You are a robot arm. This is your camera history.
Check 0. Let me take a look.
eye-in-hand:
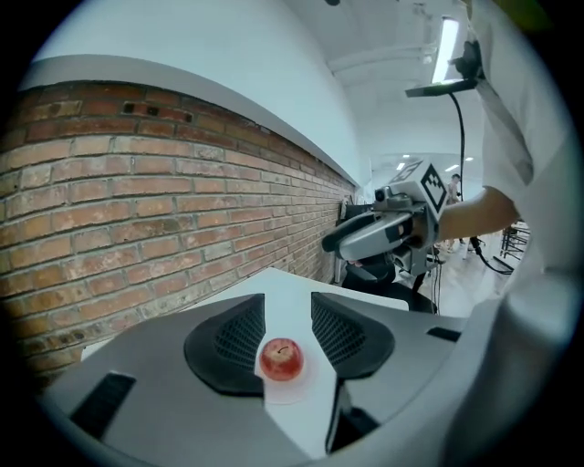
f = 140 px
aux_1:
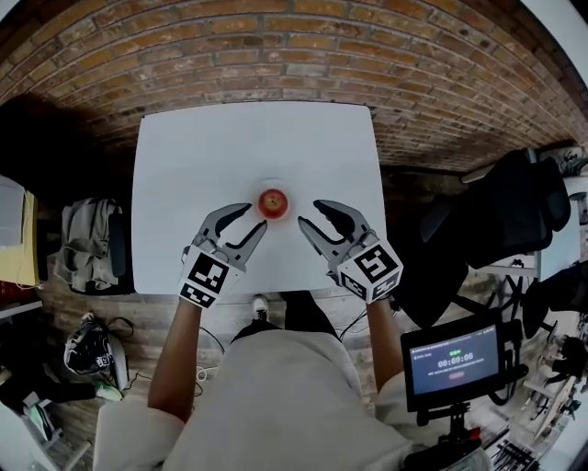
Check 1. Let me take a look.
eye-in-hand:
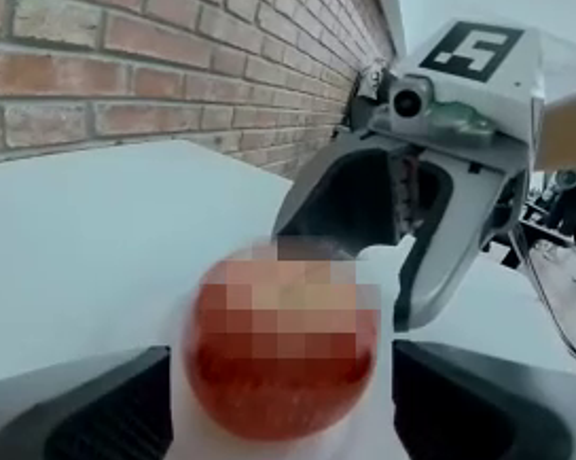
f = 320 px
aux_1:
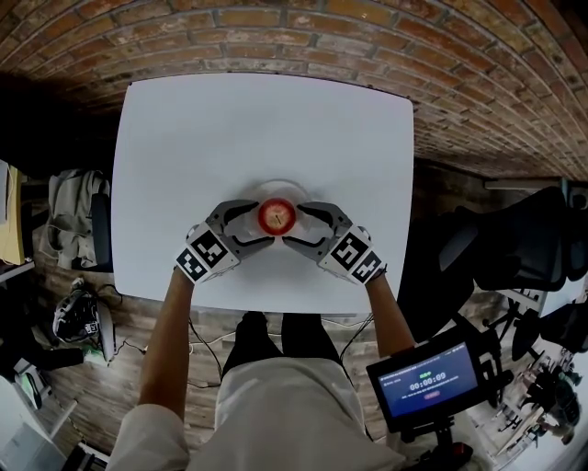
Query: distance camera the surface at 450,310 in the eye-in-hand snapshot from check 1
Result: ~10.8 inches
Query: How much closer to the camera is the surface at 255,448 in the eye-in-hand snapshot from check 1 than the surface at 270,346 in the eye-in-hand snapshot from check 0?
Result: 2.7 inches
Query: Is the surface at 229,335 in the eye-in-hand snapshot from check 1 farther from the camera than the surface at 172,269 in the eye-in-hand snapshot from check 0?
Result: nope
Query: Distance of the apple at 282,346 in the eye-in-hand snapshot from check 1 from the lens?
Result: ~3.2 inches
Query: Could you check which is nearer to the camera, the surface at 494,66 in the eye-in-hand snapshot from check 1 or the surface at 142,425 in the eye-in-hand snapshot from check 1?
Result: the surface at 142,425 in the eye-in-hand snapshot from check 1
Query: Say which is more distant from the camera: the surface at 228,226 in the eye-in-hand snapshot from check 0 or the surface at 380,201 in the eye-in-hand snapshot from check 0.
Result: the surface at 228,226 in the eye-in-hand snapshot from check 0
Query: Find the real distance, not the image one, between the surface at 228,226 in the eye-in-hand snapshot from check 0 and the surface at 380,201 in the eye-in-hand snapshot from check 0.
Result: ~18.8 inches
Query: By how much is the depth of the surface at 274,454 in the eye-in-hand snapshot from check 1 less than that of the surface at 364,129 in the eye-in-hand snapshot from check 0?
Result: 85.2 inches
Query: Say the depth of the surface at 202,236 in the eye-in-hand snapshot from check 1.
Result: ~11.2 inches
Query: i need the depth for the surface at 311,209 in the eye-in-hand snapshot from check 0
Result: ~40.7 inches
